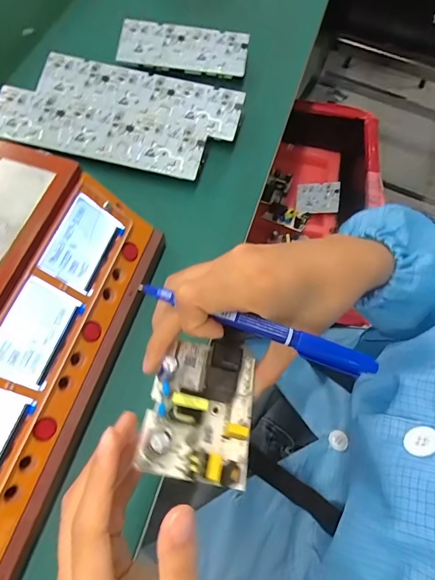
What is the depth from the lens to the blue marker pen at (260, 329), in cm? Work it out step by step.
Opposite edges: (147, 285), (376, 372)
Actual span across the view: about 13.6 cm
Span in pixels = sqrt((376 - 147)^2 + (372 - 285)^2) = 245 px
Focal length: about 370 px
Depth = focal length * actual span / span in pixels = 370 * 13.6 / 245 = 20.5 cm
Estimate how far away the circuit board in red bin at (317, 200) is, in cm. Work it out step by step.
Opposite edges: (296, 198), (339, 198)
Actual span across the view: about 8.5 cm
Span in pixels = 339 - 296 = 43 px
Depth = focal length * actual span / span in pixels = 370 * 8.5 / 43 = 73.1 cm
